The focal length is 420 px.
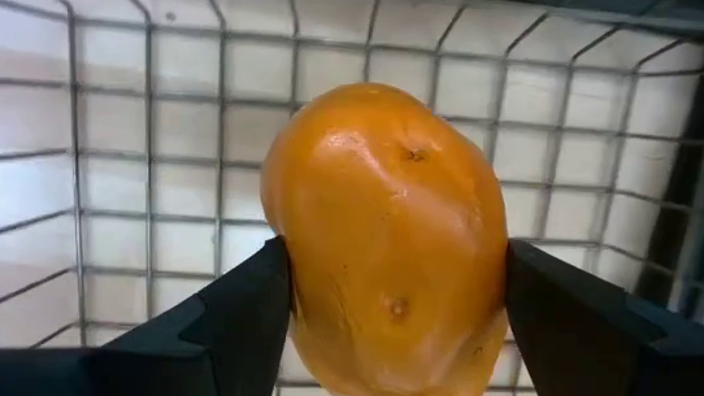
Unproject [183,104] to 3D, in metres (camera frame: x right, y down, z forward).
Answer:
(-0.069, -0.038, 0.175)

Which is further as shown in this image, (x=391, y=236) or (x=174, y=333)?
(x=391, y=236)

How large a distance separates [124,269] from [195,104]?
0.259 feet

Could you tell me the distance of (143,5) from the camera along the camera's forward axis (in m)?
0.167

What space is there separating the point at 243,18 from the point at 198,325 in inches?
5.50

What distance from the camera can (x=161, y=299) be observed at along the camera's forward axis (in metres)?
0.191

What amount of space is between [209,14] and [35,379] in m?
0.161

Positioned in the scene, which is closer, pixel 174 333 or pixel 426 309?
pixel 174 333

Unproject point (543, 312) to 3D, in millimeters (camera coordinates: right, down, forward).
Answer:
(38, 23, 83)

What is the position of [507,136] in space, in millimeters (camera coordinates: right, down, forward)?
(68, -27, 182)

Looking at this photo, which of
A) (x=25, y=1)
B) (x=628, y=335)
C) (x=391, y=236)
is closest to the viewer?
(x=628, y=335)

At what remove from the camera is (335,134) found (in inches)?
3.79

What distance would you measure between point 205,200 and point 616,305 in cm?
15.7

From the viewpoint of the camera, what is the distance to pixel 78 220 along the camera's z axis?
0.603 feet

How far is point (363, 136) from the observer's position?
0.095m

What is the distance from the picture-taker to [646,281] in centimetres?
19.5

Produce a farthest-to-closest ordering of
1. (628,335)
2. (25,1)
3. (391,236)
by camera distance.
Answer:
(25,1) > (391,236) > (628,335)

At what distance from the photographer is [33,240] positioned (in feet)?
0.608

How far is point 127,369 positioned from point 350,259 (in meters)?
0.055

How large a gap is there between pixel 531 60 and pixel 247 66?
0.119 metres

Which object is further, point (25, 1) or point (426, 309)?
point (25, 1)

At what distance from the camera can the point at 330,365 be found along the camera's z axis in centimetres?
10.0

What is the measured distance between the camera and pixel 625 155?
0.606 feet
